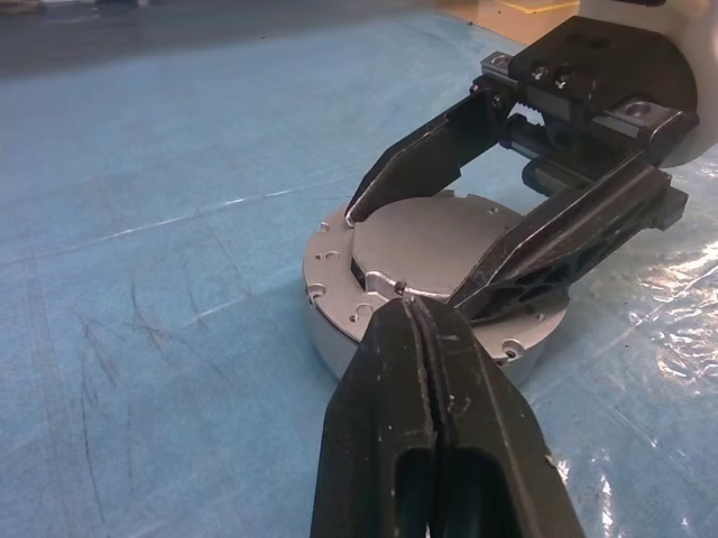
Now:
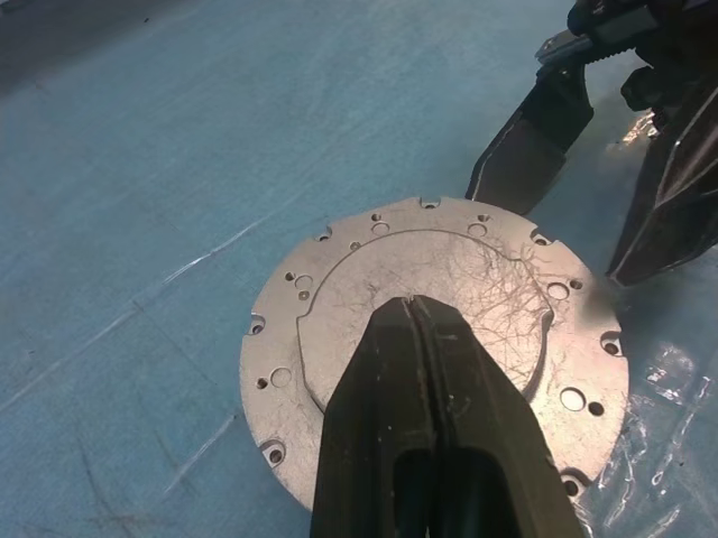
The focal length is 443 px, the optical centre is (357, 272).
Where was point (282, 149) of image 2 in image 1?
[337, 148]
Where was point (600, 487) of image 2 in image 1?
hidden
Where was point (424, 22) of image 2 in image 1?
hidden
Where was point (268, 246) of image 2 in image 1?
[307, 202]
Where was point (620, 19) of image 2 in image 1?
moved
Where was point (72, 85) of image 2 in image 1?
[192, 64]
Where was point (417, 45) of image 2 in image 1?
hidden
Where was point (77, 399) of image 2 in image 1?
[138, 255]
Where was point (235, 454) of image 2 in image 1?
[241, 315]
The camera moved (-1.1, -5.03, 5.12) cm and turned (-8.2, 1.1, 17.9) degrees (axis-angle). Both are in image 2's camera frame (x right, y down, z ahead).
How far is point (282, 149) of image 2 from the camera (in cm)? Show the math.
Same point in image 1: (337, 148)
Lens distortion: small
With the camera's turn undone = (337, 148) rotated by (8.2, -1.1, -17.9) degrees = (278, 91)
Shift in y = 91 - 149 = -58 px
Pixels from centre = 91 - 272 = -181 px
Depth = (focal length × move down - pixels from centre × move ahead) / shift = (443 × (-5.03) - (-181) × 5.12) / (-58) = (-2228.29 - (-926.72)) / (-58) = -1301.57 / (-58) = 22.4 cm
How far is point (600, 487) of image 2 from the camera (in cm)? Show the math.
Same point in image 1: hidden, so can't triangulate
Depth by eye ≈ 12.0 cm
